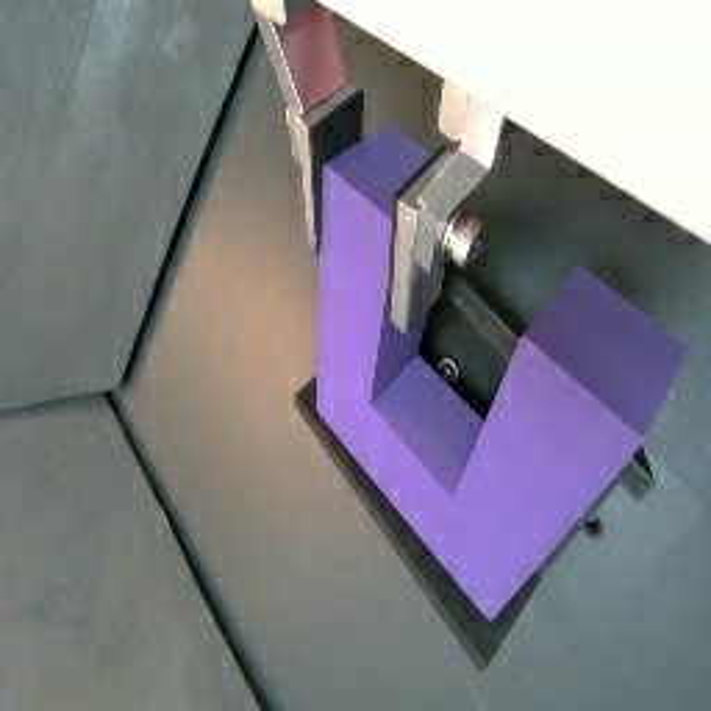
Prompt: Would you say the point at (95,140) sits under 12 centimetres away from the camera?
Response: No.

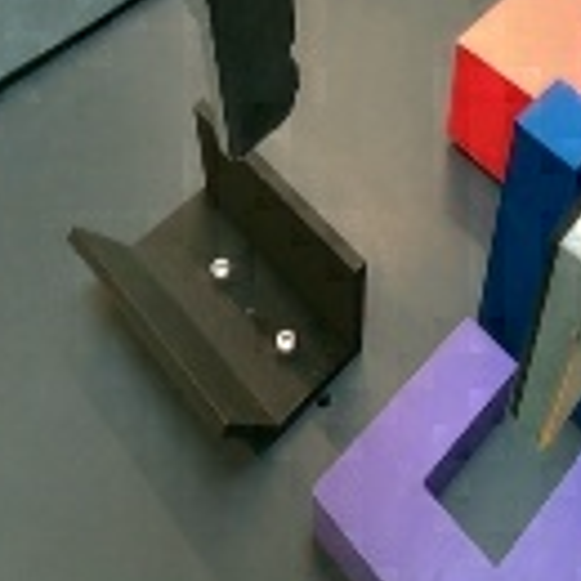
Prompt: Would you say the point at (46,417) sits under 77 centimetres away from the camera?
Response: Yes.

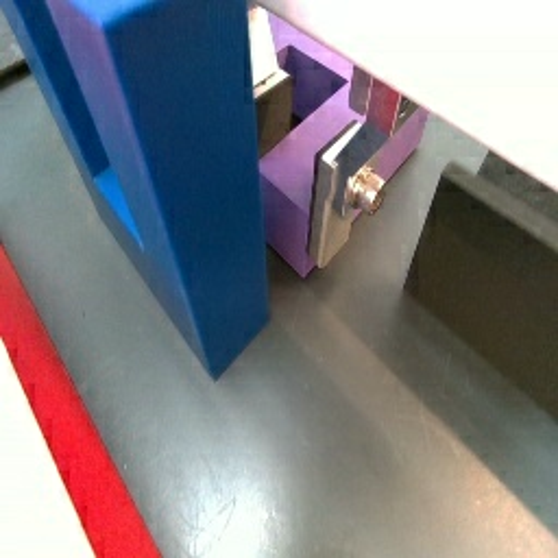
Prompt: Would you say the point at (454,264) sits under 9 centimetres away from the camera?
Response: No.

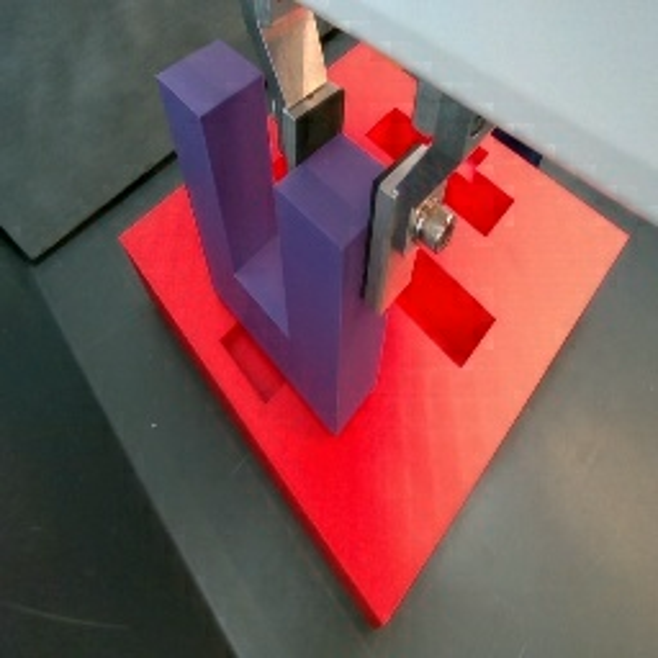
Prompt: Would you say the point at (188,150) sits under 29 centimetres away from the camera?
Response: Yes.

